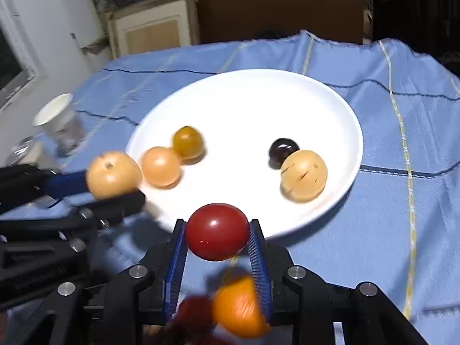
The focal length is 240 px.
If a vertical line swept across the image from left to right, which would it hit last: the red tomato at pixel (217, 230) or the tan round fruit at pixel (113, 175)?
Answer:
the red tomato
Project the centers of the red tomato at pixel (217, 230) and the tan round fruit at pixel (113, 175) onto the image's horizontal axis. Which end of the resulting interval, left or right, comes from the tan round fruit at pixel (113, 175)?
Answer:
left
